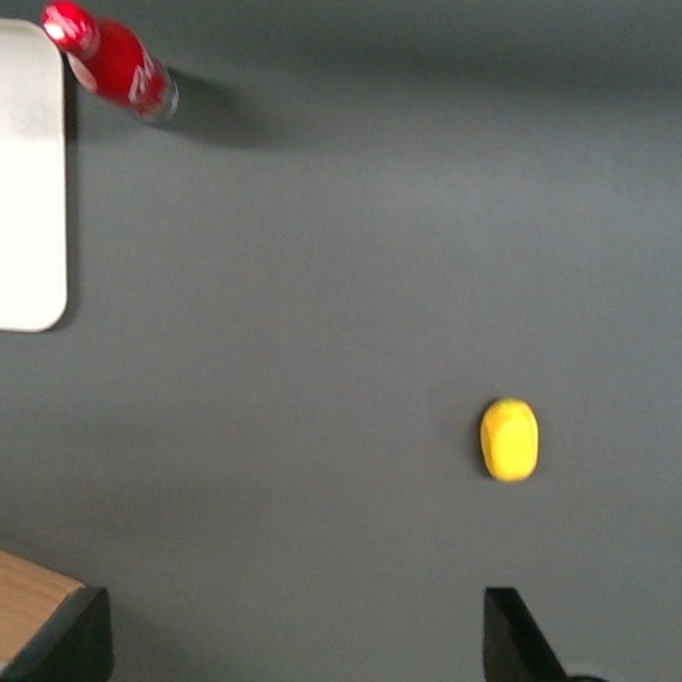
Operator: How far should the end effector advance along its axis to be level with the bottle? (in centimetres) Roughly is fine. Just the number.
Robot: 31
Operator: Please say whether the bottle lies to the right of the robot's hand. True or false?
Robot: false
